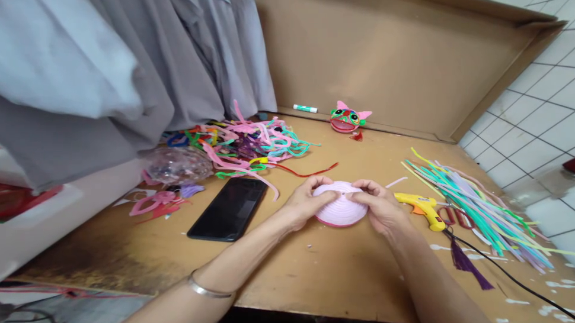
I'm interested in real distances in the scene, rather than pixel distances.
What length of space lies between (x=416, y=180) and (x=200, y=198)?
514 mm

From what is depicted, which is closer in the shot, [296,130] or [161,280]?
[161,280]

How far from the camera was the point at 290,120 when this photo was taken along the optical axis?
0.743 meters

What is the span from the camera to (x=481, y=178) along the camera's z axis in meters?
0.475

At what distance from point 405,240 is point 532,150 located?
0.564 meters

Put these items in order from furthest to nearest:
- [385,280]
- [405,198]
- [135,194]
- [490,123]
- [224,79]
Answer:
[490,123]
[224,79]
[135,194]
[405,198]
[385,280]

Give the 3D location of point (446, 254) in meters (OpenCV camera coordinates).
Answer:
(0.291, 0.228, 0.266)

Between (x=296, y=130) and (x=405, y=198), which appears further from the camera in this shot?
(x=296, y=130)

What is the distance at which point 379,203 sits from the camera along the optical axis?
0.229m

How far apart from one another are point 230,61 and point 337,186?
1.311 feet

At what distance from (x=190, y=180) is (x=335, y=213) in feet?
0.905

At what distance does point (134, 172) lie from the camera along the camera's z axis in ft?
1.363

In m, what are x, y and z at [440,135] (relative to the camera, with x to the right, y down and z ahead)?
(0.637, -0.151, 0.669)

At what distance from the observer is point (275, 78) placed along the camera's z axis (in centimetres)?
77.2

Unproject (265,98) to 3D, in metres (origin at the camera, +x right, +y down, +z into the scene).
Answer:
(-0.056, -0.248, 0.614)

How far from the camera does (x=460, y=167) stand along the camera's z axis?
51.4 centimetres

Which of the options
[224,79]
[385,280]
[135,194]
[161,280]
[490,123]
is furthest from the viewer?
[490,123]

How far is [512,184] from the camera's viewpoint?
39.6 cm

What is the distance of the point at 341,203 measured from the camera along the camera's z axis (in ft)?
0.894

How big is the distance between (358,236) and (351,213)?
88 millimetres

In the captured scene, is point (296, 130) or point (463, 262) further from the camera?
point (296, 130)

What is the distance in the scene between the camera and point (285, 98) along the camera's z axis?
2.588ft

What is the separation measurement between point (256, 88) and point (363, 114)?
34.4 centimetres
